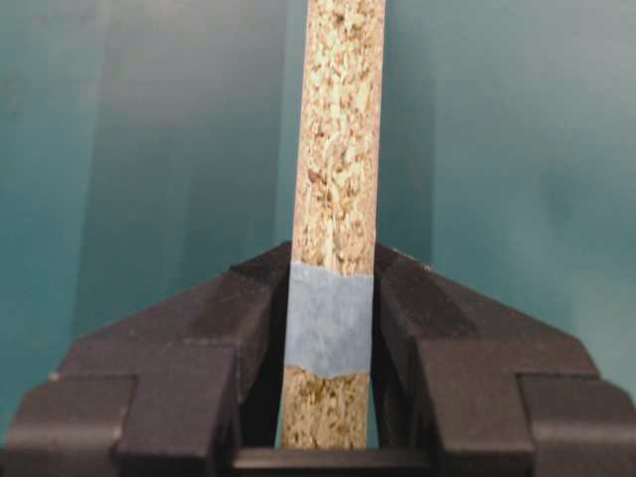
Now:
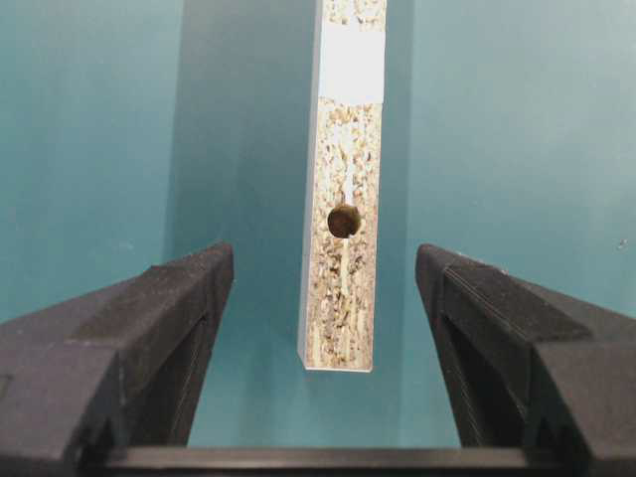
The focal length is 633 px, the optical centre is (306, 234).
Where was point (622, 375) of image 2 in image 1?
on the gripper
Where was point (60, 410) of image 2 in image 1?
on the gripper
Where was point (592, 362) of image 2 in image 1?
on the gripper
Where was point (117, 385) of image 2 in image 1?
on the gripper
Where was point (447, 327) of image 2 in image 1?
on the gripper
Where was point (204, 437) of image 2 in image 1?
out of view
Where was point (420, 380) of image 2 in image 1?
out of view
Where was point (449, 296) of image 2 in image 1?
on the gripper
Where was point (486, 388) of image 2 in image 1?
on the gripper
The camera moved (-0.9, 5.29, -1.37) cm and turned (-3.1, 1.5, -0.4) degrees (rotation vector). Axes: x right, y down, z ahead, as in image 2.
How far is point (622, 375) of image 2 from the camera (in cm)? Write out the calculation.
Same point in image 1: it moves with the camera, so can't triangulate
Depth ≈ 7.5 cm
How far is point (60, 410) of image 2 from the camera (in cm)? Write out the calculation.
Same point in image 1: it moves with the camera, so can't triangulate
Depth ≈ 6.8 cm
